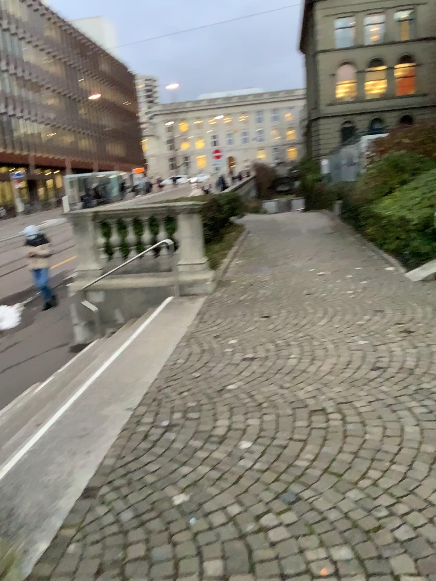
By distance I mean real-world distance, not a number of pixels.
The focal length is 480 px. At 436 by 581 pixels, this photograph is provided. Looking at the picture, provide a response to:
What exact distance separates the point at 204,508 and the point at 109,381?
6.68ft

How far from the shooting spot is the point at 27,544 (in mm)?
2223

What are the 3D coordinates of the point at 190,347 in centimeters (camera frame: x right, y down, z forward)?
(-27, 64, 486)

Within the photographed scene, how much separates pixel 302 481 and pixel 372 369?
5.51 feet

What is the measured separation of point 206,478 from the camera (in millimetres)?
2688

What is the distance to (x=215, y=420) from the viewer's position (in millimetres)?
3354

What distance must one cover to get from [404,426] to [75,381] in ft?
9.31

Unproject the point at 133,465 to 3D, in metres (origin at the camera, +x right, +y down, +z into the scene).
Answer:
(-0.50, 1.09, 2.89)

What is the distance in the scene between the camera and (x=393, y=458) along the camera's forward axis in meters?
2.66

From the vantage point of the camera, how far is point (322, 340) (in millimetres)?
4770

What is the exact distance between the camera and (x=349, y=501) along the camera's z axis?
234cm

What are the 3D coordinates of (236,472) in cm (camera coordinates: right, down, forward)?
(11, 106, 272)

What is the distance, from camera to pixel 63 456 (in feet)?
10.1

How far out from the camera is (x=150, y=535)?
89.6 inches

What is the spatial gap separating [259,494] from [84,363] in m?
2.87

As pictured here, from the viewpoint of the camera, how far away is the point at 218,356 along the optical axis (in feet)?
15.0

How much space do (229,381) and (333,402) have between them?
92 cm
